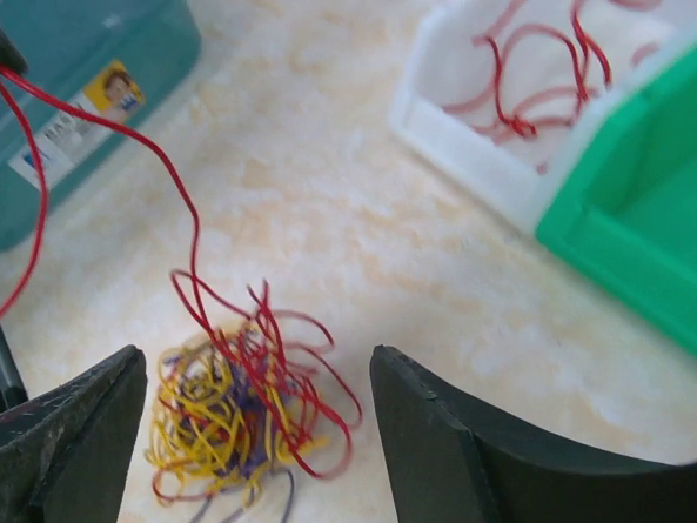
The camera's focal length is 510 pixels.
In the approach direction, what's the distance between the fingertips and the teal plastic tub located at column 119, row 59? 12.9 inches
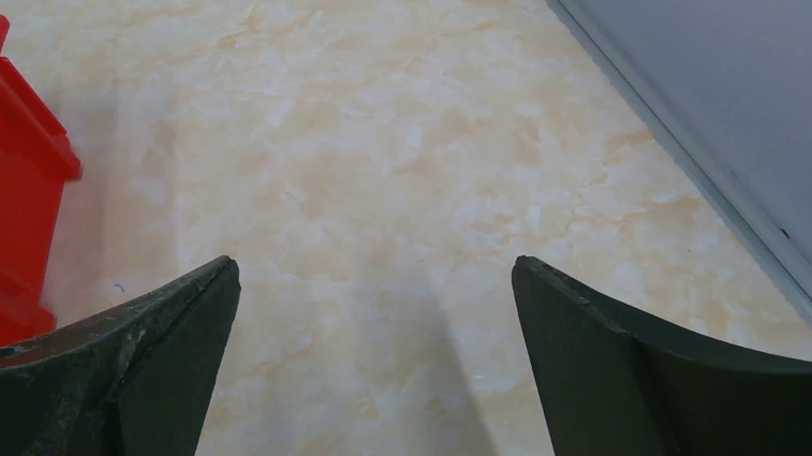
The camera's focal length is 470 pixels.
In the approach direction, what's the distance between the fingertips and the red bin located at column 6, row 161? 2.5 inches
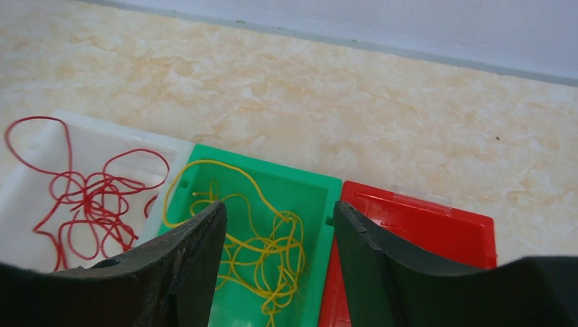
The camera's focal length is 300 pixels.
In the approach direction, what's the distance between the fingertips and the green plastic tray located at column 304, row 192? 2.1 inches
